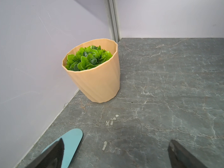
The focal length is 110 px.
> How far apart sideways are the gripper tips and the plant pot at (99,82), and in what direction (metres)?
0.03 metres left to line up with the plant pot at (99,82).
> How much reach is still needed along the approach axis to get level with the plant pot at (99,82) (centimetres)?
15 centimetres forward.
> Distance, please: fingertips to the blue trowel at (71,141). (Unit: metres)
0.18 metres, roughly.
